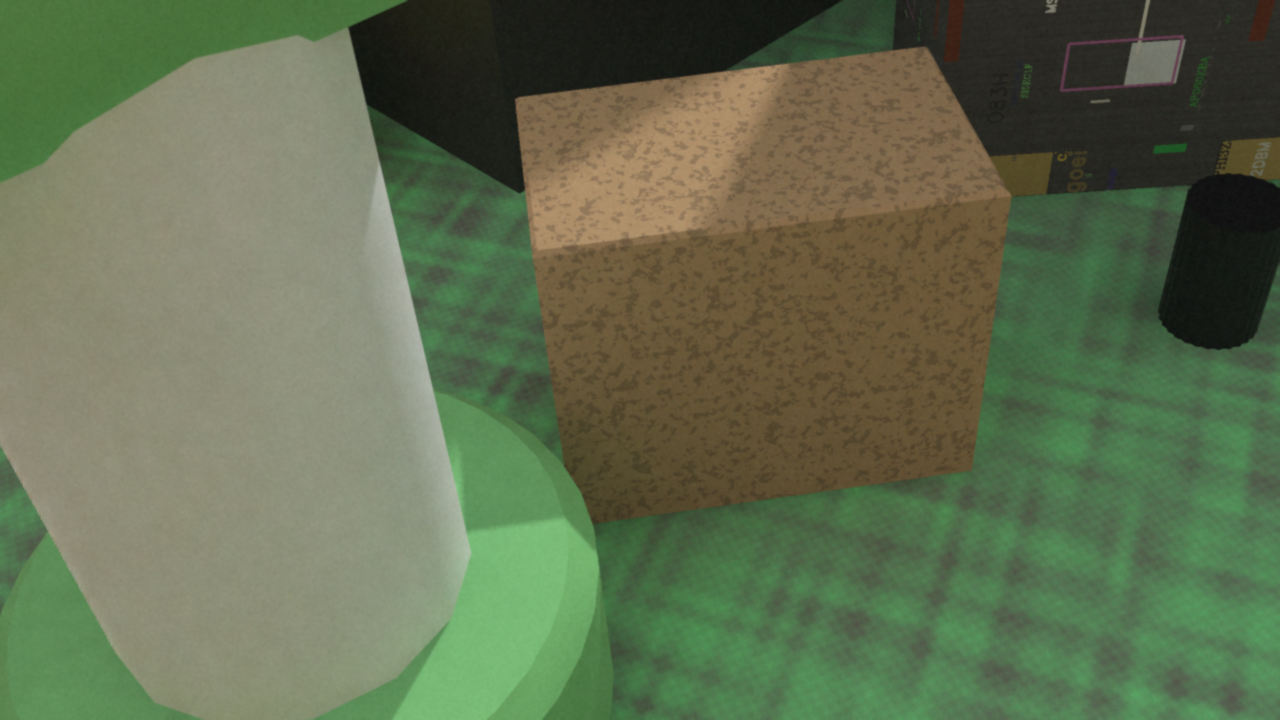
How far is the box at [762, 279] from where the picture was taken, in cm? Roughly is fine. 21
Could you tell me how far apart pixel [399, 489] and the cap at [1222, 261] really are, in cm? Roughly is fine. 17
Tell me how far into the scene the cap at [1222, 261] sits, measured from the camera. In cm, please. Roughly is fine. 25
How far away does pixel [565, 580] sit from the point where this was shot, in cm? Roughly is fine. 19
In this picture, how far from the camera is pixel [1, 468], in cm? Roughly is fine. 26
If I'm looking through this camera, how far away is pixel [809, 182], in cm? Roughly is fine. 21
